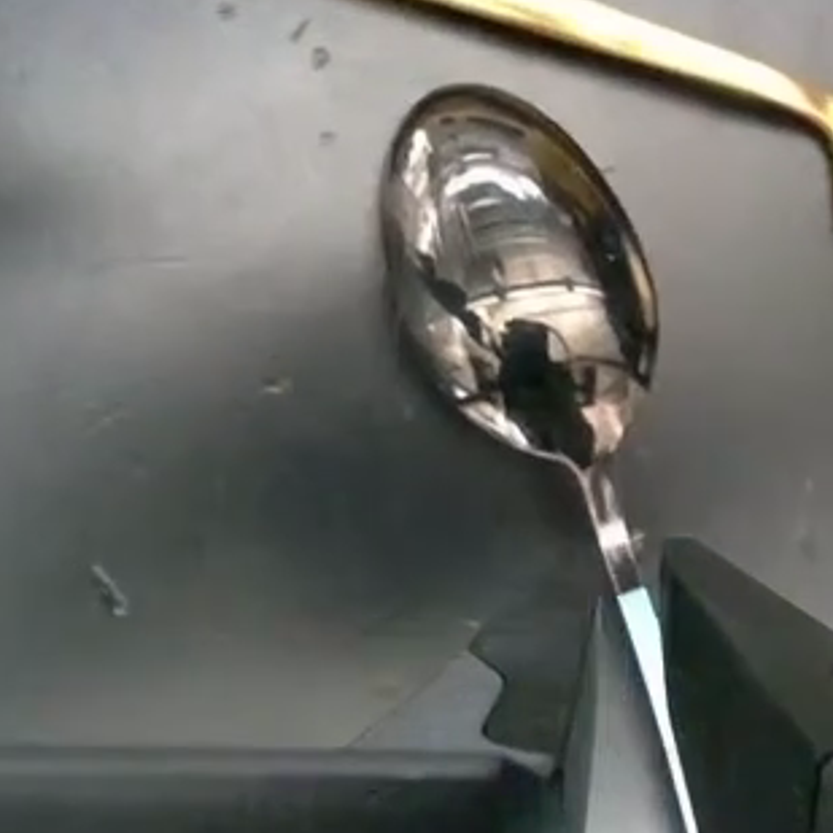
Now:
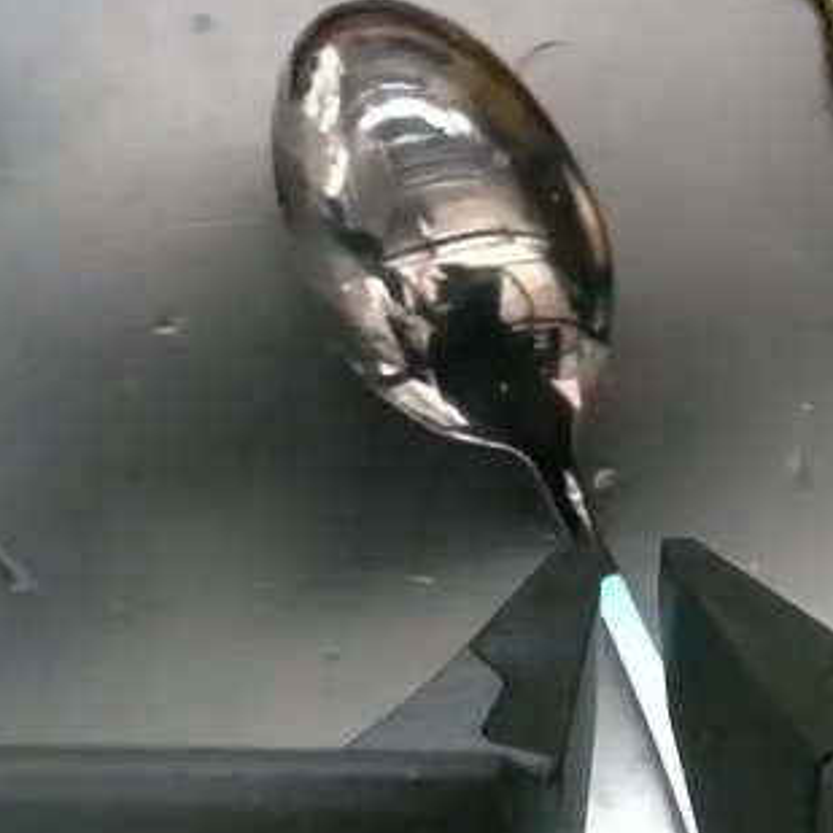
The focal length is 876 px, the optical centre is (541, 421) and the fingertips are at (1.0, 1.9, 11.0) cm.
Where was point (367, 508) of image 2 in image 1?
[428, 555]
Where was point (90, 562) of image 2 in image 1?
[181, 591]
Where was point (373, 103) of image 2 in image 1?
[456, 173]
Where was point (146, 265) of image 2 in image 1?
[261, 332]
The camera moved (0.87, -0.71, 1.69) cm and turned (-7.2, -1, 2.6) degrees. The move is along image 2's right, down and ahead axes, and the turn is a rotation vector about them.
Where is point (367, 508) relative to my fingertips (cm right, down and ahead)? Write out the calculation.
Match in image 1: (428, 555)
Lens distortion: small
Corrected for the turn = (428, 555) rotated by (7.2, 1, -2.6) degrees = (448, 448)
Disparity in x = 448 − 367 = 81 px
Pixels from centre = 448 − 541 = -93 px
Depth = (focal length × move right − pixels from centre × move ahead) ÷ disparity = (876 × 0.87 − (-93) × 1.69) ÷ 81 = (762.12 − (-157.17)) ÷ 81 = 919.29 ÷ 81 = 11.3 cm
Right of the camera = (x − centre x) × depth ÷ focal length = (367 − 541) × 11.3 ÷ 876 = -2.2 cm
Down from the camera = (y − centre y) × depth ÷ focal length = (508 − 421) × 11.3 ÷ 876 = 1.1 cm
From the fingertips = (right, down, depth) − fingertips = (-2.2, 1.1, 11.3) − (1.0, 1.9, 11.0) = (-3.2, -0.8, 0.3) cm
Between the fingers? maybe
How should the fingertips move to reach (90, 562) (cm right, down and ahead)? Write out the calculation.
Match in image 1: (181, 591)
Lens distortion: small
Corrected for the turn = (181, 591) rotated by (7.2, 1, -2.6) degrees = (210, 494)
Disparity in x = 210 − 90 = 120 px
Pixels from centre = 210 − 541 = -331 px
Depth = (focal length × move right − pixels from centre × move ahead) ÷ disparity = (876 × 0.87 − (-331) × 1.69) ÷ 120 = (762.12 − (-559.39)) ÷ 120 = 1321.51 ÷ 120 = 11.0 cm
Right of the camera = (x − centre x) × depth ÷ focal length = (90 − 541) × 11.0 ÷ 876 = -5.7 cm
Down from the camera = (y − centre y) × depth ÷ focal length = (562 − 421) × 11.0 ÷ 876 = 1.8 cm
From the fingertips = (right, down, depth) − fingertips = (-5.7, 1.8, 11.0) − (1.0, 1.9, 11.0) = (-6.7, -0.1, 0.0) cm
Between the fingers? no
